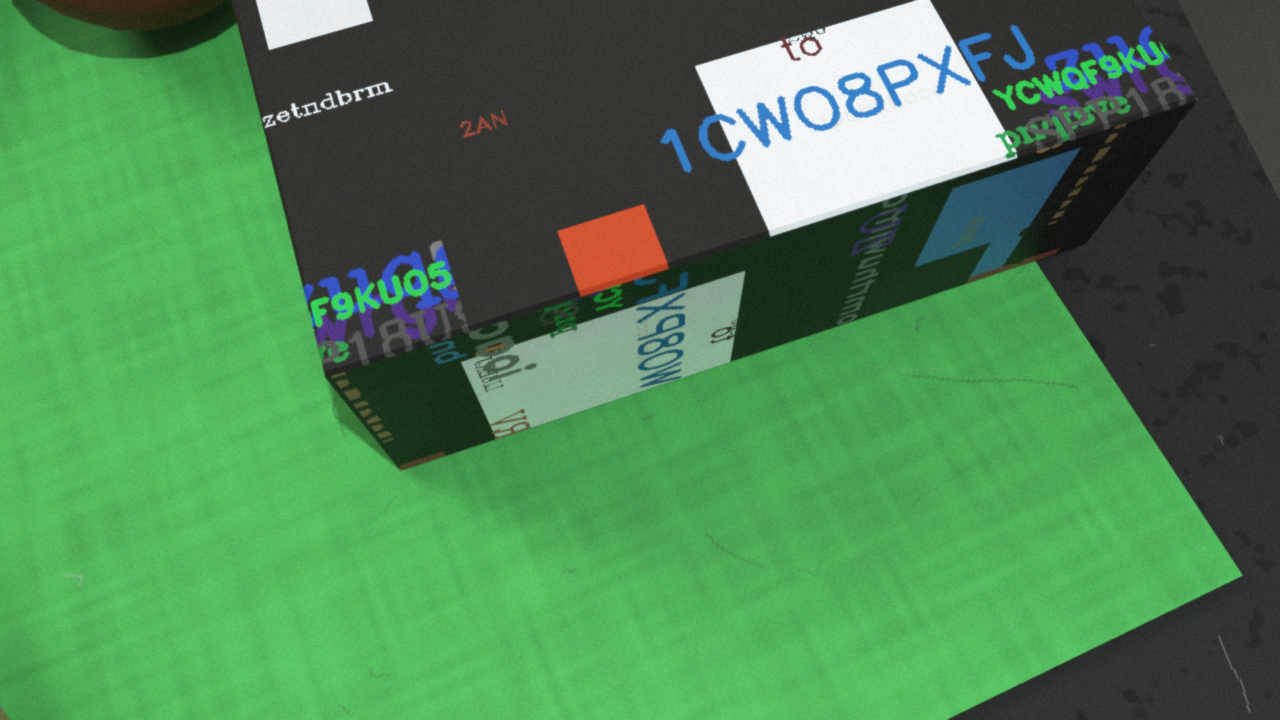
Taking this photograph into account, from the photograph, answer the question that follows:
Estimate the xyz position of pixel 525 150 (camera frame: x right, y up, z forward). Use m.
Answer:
(-0.021, 0.038, 0.192)

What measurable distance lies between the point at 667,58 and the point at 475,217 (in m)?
0.049

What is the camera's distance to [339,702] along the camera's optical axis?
210mm

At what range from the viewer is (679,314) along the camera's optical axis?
202mm

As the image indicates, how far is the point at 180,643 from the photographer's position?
215 millimetres

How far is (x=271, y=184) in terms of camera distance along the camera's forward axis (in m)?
0.257

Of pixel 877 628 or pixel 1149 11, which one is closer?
pixel 877 628

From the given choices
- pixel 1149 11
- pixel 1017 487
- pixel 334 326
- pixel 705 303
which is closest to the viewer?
pixel 334 326

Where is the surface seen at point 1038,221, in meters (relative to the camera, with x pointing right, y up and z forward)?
(0.085, 0.029, 0.222)

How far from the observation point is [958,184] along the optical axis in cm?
19.2

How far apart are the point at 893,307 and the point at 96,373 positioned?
0.182 meters

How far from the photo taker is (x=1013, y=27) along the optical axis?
200mm

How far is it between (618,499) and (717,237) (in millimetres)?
68

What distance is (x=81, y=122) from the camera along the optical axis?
26.5 centimetres

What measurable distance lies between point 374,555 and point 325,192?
79 millimetres

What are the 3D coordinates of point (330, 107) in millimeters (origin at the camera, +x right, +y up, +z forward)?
(-58, 47, 196)

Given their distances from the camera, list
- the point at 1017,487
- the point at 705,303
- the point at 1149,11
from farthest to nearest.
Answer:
the point at 1149,11
the point at 1017,487
the point at 705,303

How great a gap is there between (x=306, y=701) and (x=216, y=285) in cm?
9.9

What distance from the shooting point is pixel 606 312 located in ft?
0.625

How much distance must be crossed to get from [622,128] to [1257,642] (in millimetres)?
165

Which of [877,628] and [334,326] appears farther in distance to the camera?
[877,628]

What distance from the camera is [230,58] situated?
0.890 feet

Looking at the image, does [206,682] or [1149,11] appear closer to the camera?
[206,682]
